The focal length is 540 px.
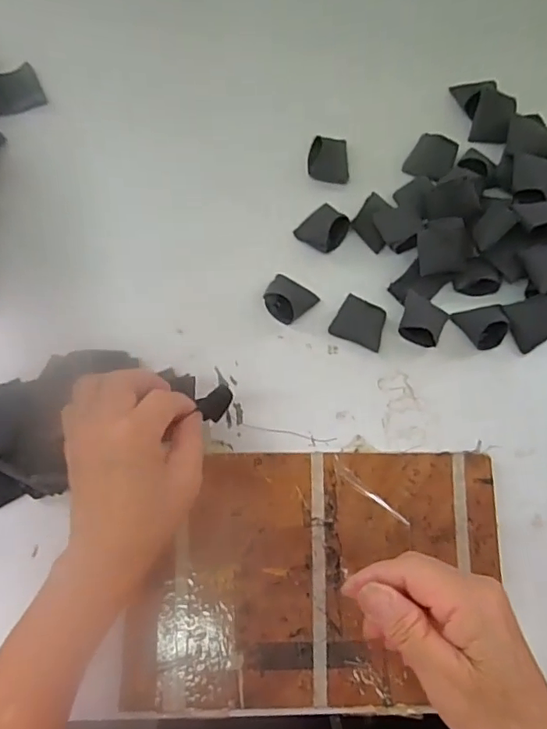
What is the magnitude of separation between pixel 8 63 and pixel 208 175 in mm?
213

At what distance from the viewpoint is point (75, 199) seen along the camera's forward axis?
0.503m

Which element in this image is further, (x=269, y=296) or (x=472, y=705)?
(x=269, y=296)

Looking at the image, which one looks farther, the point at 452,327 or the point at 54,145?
the point at 54,145

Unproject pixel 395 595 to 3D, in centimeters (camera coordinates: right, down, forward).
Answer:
(5.9, 11.2, 25.0)

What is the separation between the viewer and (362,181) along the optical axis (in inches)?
19.68

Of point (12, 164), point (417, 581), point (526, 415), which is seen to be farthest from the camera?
point (12, 164)

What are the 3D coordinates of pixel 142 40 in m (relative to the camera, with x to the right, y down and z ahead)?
(-0.135, -0.337, 0.619)

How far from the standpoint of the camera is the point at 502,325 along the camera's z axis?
43.9 centimetres

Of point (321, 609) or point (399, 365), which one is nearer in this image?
point (321, 609)

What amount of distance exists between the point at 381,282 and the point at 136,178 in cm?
24.2

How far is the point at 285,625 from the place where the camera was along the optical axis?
369 mm

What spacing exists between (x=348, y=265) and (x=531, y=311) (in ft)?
0.509

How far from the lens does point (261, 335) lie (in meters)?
0.455

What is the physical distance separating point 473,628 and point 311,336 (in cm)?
27.3

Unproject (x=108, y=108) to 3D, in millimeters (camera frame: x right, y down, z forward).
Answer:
(-155, -240, 554)

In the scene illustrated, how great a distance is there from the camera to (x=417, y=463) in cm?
40.8

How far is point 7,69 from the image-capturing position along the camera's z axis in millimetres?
545

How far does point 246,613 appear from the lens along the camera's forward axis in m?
0.372

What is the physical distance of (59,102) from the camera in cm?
54.1

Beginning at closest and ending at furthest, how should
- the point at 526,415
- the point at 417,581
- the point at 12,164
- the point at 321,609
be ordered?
the point at 417,581 → the point at 321,609 → the point at 526,415 → the point at 12,164

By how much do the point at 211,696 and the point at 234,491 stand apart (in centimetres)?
14.1

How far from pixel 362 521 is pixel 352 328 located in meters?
0.157
